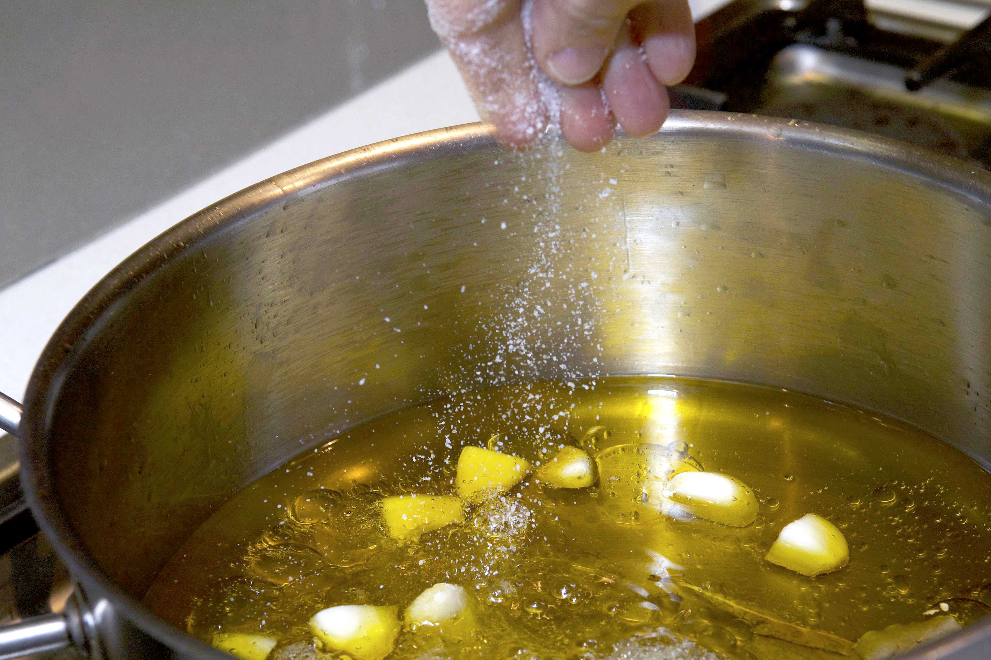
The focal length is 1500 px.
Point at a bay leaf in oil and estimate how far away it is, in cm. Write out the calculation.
Pixel: (772, 623)
Edges: (675, 582), (849, 651)
Apparent span = sqrt((849 - 675)^2 + (651 - 582)^2) = 187 px
True span: about 4.3 cm
Distance from the camera = focal length * true span / apparent span = 1500 * 4.3 / 187 = 34.5 cm
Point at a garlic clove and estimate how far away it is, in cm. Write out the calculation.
Pixel: (713, 498)
Edges: (667, 484), (756, 510)
Apparent span = sqrt((756 - 667)^2 + (510 - 484)^2) = 93 px
True span: about 2.4 cm
Distance from the camera = focal length * true span / apparent span = 1500 * 2.4 / 93 = 38.7 cm
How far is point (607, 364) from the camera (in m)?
0.428
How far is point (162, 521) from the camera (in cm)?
36.9
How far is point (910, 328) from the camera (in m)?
0.396
